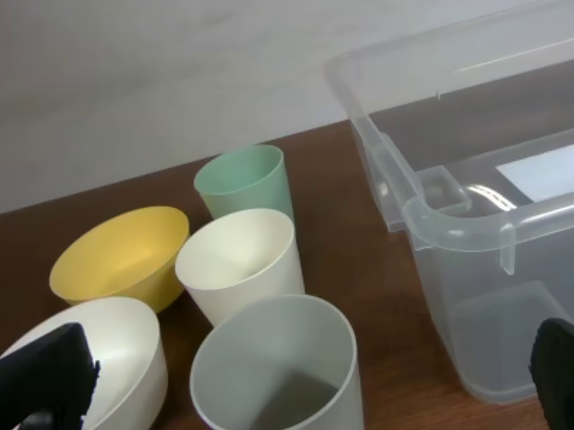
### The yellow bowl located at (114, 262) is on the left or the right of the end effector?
Going by the photo, left.

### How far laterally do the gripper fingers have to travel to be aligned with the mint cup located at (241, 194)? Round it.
It's 6 centimeters left.

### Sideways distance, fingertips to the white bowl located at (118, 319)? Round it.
Around 14 centimeters left.

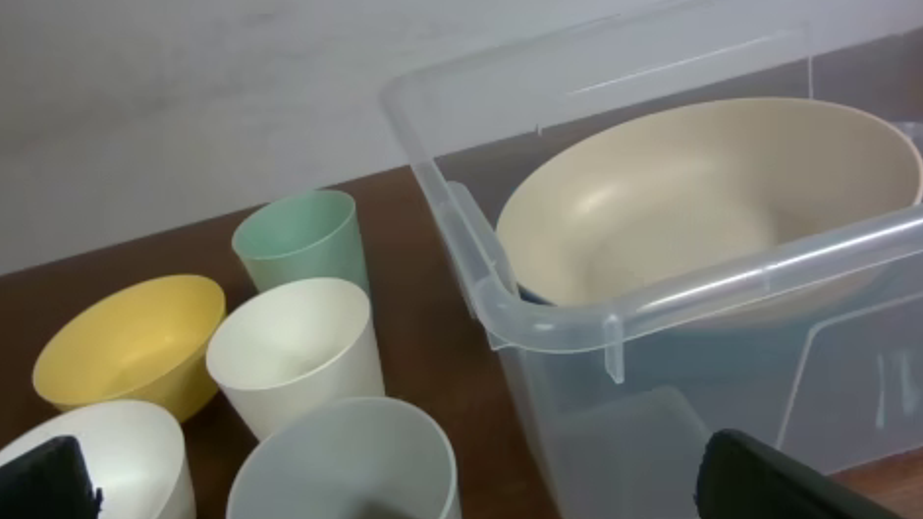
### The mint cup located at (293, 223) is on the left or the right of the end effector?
Going by the photo, left.

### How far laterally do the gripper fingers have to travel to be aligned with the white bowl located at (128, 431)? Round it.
It's 14 centimeters left.

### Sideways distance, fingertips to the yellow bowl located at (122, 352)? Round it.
Around 19 centimeters left.

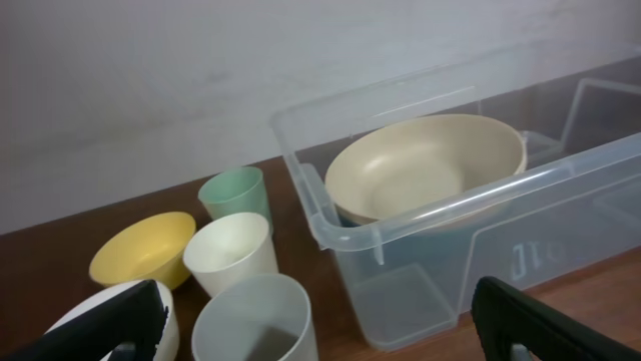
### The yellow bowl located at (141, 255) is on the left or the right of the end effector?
Going by the photo, left.

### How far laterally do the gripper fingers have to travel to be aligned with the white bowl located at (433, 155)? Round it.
It's 14 centimeters right.

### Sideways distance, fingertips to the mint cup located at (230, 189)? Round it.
Around 11 centimeters left.

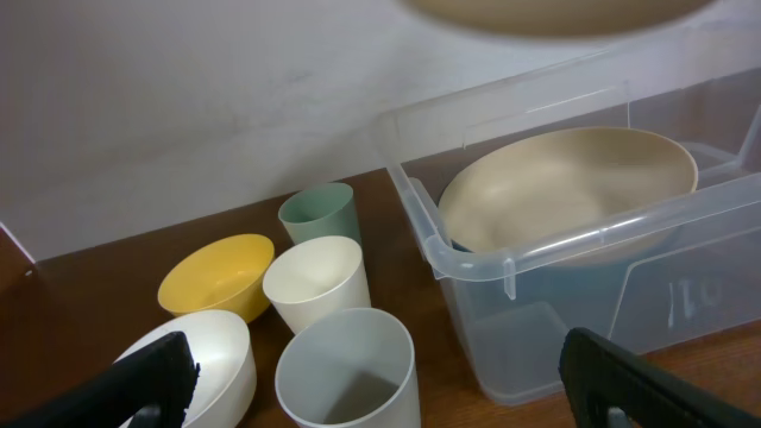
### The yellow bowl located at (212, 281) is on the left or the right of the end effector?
Going by the photo, left.

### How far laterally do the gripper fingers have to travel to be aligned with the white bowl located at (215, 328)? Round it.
It's 14 centimeters left.

